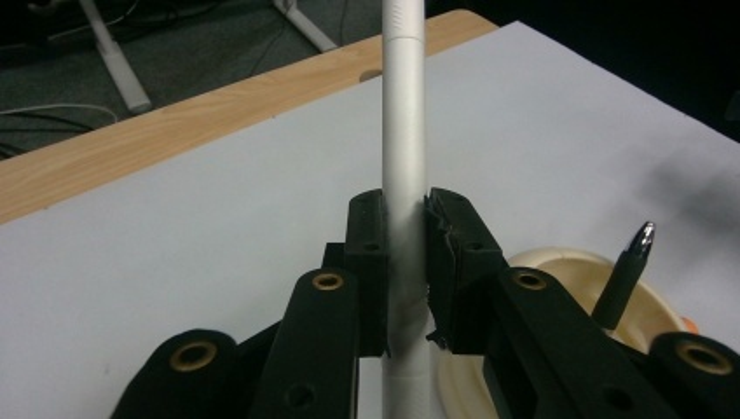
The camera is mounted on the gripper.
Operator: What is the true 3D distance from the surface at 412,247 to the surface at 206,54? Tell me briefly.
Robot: Somewhere around 166 cm.
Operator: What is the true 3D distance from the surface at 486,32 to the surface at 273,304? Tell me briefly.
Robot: Somewhere around 50 cm.
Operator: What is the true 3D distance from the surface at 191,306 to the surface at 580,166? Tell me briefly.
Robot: Somewhere around 37 cm.
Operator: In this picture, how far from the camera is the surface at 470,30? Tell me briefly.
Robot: Somewhere near 56 cm.
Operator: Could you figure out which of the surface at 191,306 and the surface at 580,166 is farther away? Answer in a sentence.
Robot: It's the surface at 580,166.
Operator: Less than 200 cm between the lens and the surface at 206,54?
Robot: yes
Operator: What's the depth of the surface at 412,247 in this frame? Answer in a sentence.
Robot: It's 10 cm away.
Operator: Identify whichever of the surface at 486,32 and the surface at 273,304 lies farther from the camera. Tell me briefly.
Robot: Probably the surface at 486,32.
